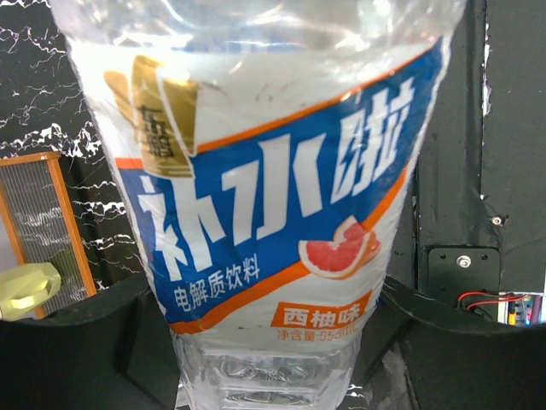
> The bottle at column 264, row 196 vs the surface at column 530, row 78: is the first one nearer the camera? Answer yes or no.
yes
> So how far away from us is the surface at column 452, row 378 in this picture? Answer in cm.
6.0
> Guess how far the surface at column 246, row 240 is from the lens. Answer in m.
0.061
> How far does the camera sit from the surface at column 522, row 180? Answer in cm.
32.7
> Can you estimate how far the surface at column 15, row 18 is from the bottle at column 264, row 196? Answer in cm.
66.6
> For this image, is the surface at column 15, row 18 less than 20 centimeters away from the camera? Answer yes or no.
no
